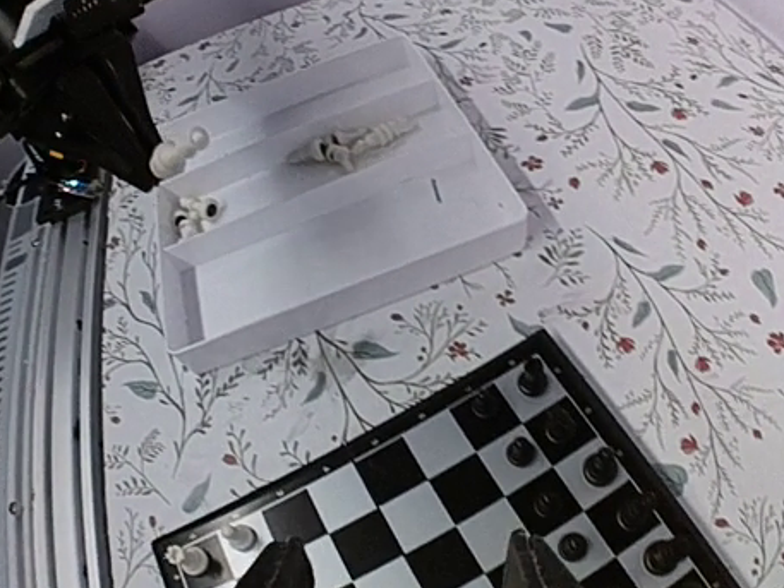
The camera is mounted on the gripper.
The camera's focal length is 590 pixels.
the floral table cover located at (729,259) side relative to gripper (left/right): right
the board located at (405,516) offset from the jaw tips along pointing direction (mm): 154
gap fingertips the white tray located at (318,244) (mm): 367
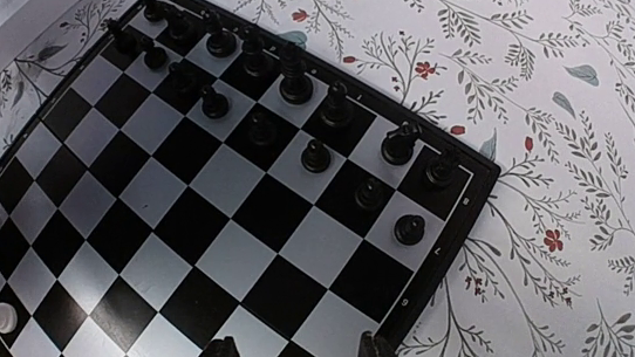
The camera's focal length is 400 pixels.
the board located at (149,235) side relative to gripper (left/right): left
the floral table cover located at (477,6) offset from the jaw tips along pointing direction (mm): 228
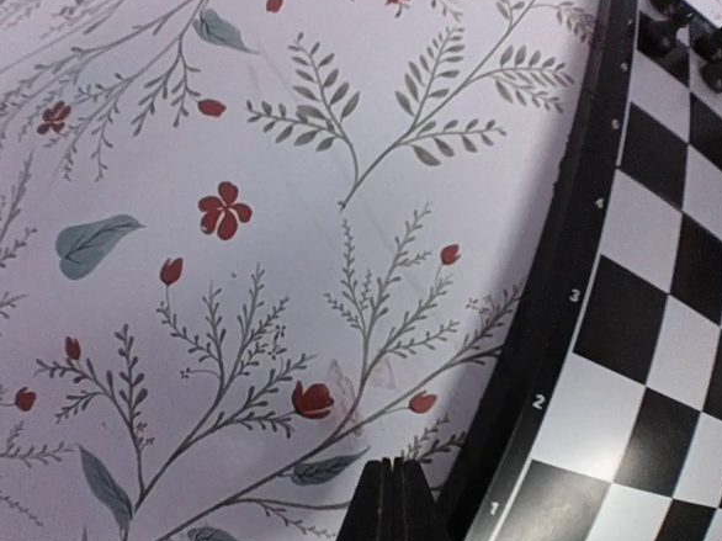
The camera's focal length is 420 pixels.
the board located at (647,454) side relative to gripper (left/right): right
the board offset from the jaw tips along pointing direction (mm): 9
